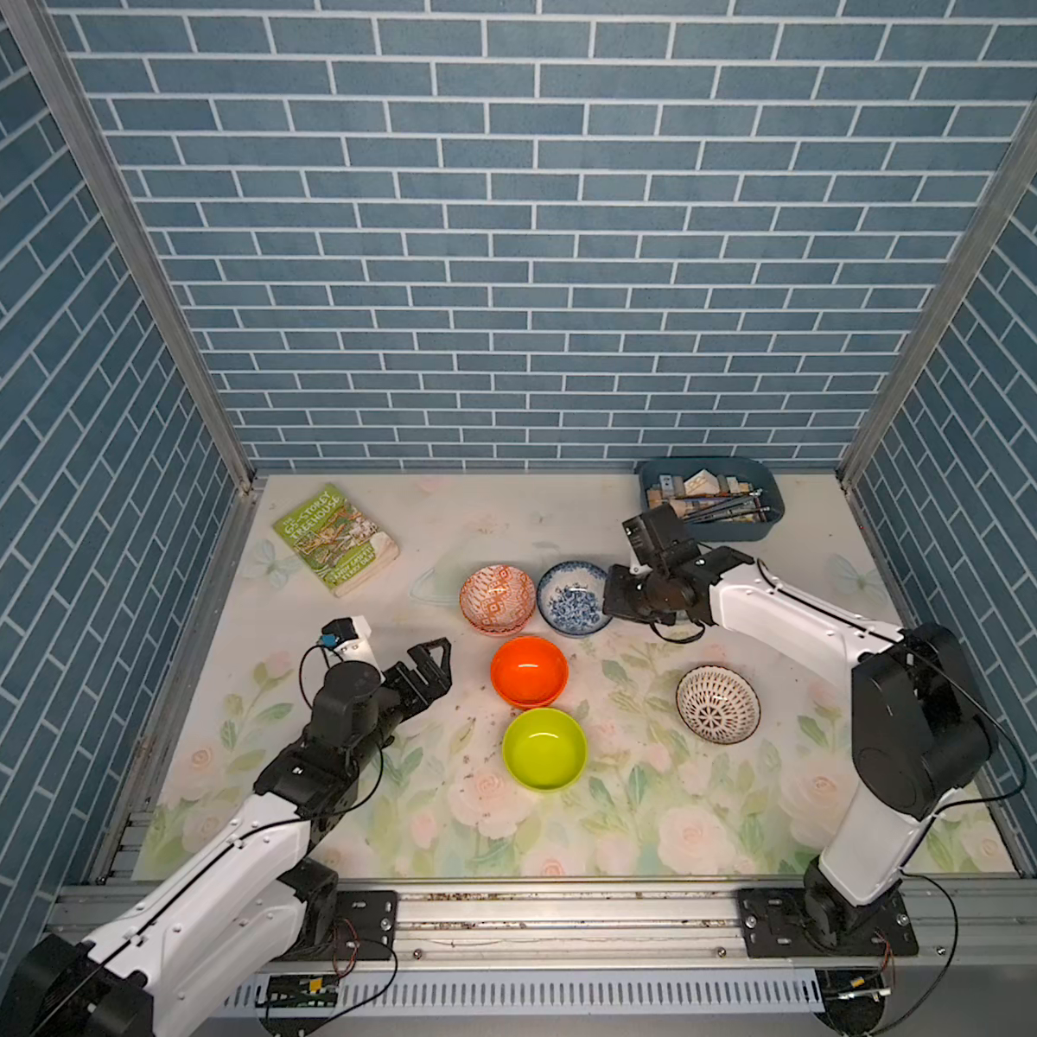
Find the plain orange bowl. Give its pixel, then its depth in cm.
(528, 672), 93.4 cm
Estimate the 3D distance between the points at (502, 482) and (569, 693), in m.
0.450
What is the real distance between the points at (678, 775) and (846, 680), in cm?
41.5
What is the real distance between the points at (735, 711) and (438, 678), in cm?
44.1
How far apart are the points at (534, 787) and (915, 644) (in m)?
0.489
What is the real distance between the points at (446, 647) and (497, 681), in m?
0.142
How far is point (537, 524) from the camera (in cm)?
115.7
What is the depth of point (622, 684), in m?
0.955
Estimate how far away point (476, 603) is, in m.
0.999
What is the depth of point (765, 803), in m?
0.848
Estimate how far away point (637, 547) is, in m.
0.761
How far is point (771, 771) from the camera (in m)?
0.877
